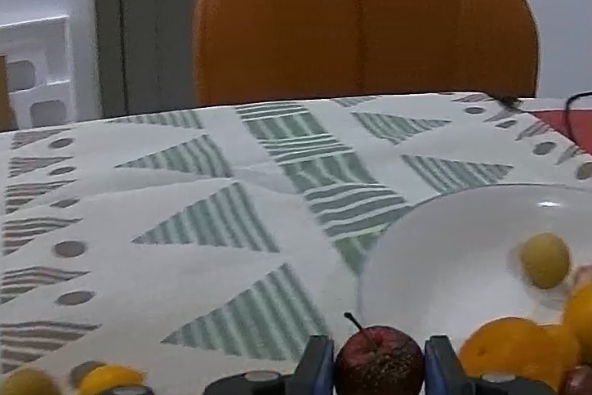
the yellow-green fruit grasp width (centimetres):
3
nearer to lens (the yellow-green fruit / the small dark red apple):
small dark red apple
farther object (the orange chair | the white plate):
orange chair
3D distance between the small dark red apple at x=379, y=370 and the yellow-green fruit at x=545, y=258 (centimetres):
19
